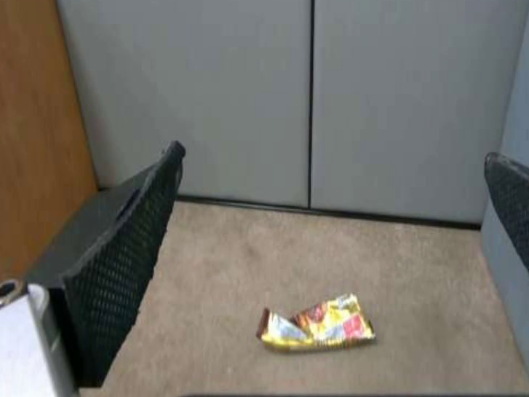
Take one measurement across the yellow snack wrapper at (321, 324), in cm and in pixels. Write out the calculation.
True size ≈ 18.8 cm
Edges: (258, 335), (365, 317)
Size in the image = √((365 - 258)² + (335 - 317)²) = 109 px
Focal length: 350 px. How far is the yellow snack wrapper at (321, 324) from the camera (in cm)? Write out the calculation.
Distance = focal length · true size / size in the image = 350 · 18.8 / 109 = 60.4 cm
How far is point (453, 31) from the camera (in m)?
0.688
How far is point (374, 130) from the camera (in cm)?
78.2
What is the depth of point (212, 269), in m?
0.738
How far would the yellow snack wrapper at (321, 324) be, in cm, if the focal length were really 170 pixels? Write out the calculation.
Distance = focal length · true size / size in the image = 170 · 18.8 / 109 = 29.3 cm
